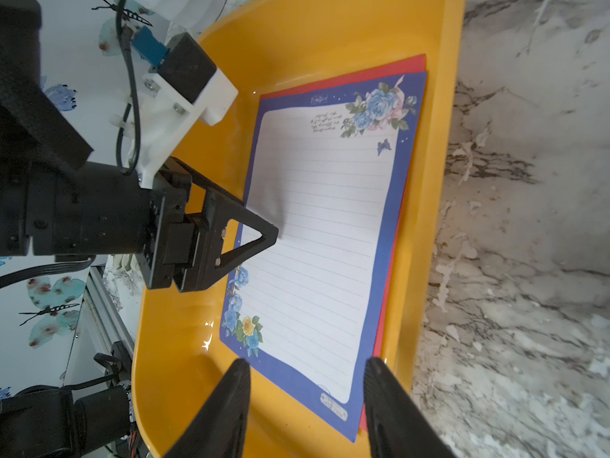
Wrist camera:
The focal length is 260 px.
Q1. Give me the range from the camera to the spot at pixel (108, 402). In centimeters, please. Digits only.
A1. 34.1

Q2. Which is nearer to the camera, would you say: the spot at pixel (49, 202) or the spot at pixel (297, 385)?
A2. spot at pixel (49, 202)

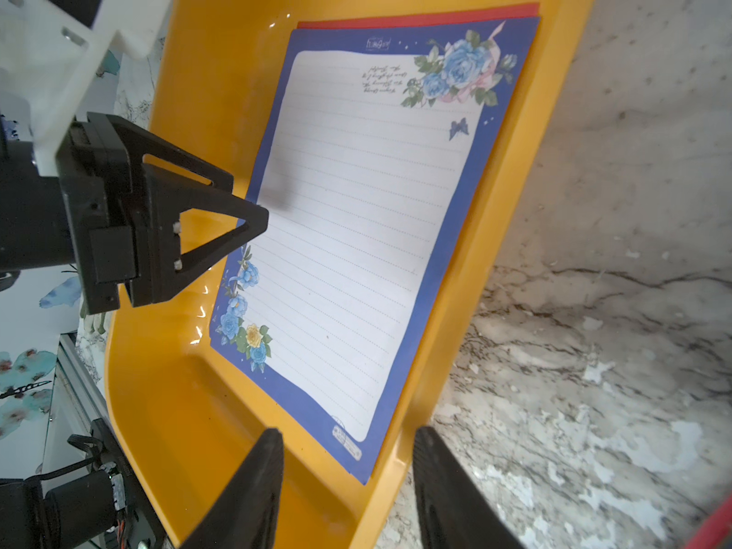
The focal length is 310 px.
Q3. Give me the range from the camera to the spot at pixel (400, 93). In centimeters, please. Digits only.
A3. 18.6

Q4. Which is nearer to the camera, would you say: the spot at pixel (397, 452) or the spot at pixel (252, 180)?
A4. spot at pixel (397, 452)

